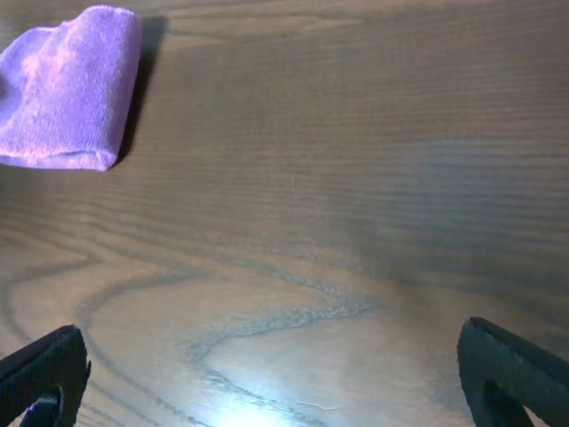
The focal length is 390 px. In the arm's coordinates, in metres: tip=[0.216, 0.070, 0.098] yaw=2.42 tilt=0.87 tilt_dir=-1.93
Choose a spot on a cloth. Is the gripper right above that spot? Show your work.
Cloth: pixel (42, 119)
Where the gripper would land: (350, 356)
Gap right in the picture ≈ -0.206 m
Gap up in the picture ≈ 0.163 m
Picture right, in the arm's axes = (cos(yaw), sin(yaw)) = (cos(2.42), sin(2.42)) = (-0.751, 0.661)
Picture up, in the arm's axes = (-sin(yaw), cos(yaw)) = (-0.661, -0.751)
Move = gap right · picture right + gap up · picture up = -0.206 · (-0.751, 0.661) + 0.163 · (-0.661, -0.751) = (0.047, -0.259) m
Goal = tip + move = (0.216, 0.070) + (0.047, -0.259) = (0.263, -0.189) m
Length of the move = √(0.047² + (-0.259)²) = 0.263 m
Lined up (within 0.02 m)? 0.263 ≥ 0.02, so no
